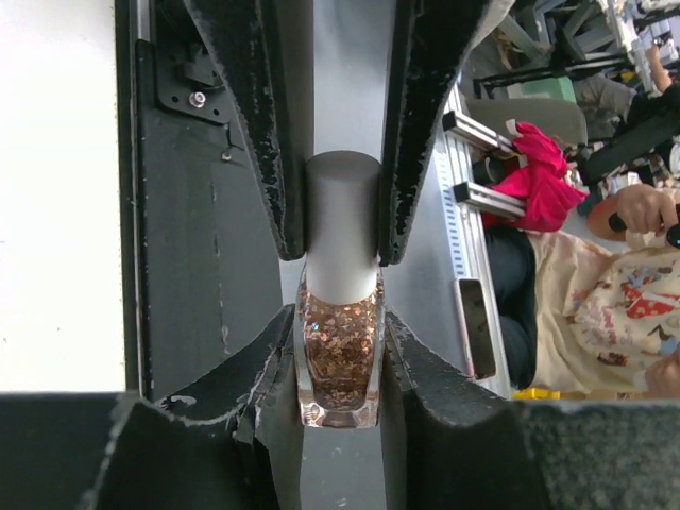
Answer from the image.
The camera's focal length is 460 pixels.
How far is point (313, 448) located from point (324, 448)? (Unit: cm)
The distance separating point (313, 448) and point (324, 448) is roughly 1.3 centimeters.
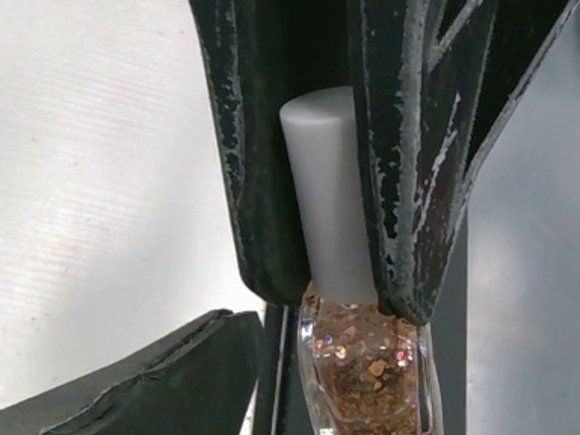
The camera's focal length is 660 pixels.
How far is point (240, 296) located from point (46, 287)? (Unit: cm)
The distance separating point (240, 296) and point (46, 287) is roughly 10.3 centimeters.
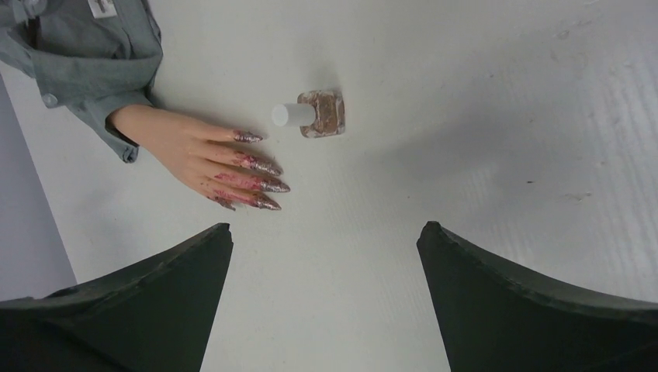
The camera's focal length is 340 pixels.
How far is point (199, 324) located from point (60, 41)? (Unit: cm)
The distance separating point (199, 324) and point (60, 41) is roughly 38.8 centimeters.
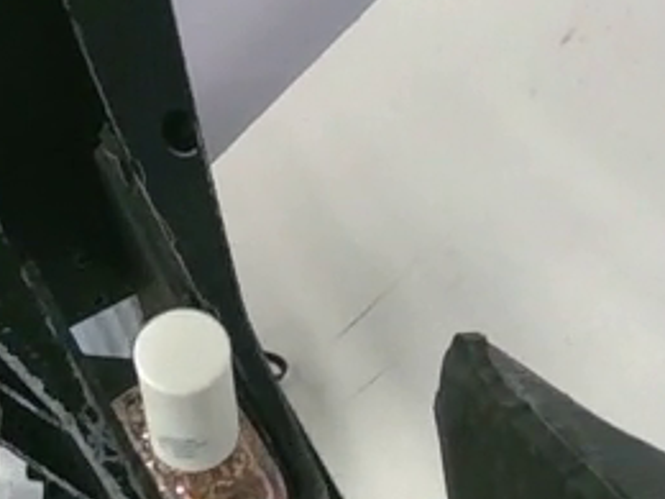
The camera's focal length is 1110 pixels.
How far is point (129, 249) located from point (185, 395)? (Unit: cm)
The distance separating point (129, 249) and point (185, 395) is roughly 7.2 centimeters.
